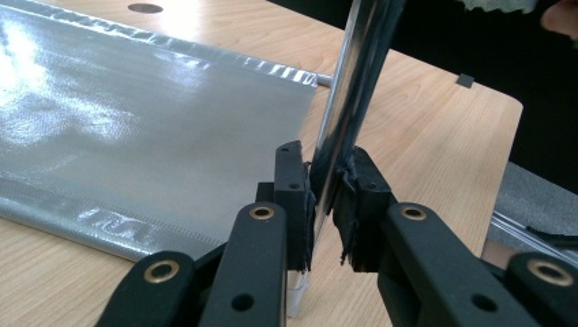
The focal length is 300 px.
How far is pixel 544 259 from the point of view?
0.060m

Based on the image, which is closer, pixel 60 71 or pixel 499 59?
pixel 60 71

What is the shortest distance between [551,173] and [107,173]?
1.503m

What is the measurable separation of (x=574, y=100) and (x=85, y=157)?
138.9 centimetres

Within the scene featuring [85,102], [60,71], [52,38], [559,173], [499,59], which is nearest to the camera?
[85,102]

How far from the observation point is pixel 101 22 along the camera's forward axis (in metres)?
0.374

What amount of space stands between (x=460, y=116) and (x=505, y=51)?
2.997 ft

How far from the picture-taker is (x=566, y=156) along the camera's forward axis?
1103 mm

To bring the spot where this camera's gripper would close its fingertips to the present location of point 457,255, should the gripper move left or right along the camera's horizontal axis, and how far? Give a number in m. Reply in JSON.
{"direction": "right", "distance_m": 0.024}

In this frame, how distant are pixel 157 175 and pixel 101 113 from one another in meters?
0.088

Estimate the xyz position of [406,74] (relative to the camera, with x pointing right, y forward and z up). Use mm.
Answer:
(168, 420, 128)

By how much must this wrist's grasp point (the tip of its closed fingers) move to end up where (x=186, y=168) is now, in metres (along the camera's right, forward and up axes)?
(-0.082, 0.095, -0.001)

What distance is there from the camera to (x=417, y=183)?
9.28 inches

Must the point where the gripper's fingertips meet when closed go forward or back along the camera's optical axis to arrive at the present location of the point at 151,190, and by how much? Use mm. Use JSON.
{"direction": "forward", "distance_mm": 75}

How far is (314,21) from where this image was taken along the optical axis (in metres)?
0.552

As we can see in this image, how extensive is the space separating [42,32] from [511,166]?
5.267 feet

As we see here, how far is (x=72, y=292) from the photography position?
135mm

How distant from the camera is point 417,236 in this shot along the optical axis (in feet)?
0.214

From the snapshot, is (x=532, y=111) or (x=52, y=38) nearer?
(x=52, y=38)

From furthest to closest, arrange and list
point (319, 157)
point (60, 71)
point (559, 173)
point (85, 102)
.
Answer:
point (559, 173)
point (60, 71)
point (85, 102)
point (319, 157)

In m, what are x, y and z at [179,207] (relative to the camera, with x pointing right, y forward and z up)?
(-0.067, 0.180, -0.027)

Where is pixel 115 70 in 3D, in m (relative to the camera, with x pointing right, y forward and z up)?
(-0.173, 0.292, 0.093)

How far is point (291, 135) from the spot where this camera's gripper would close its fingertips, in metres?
0.148

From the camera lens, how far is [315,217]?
9.4cm

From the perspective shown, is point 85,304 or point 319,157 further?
point 85,304

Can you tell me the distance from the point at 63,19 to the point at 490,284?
1.592ft

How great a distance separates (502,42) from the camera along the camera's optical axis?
993mm
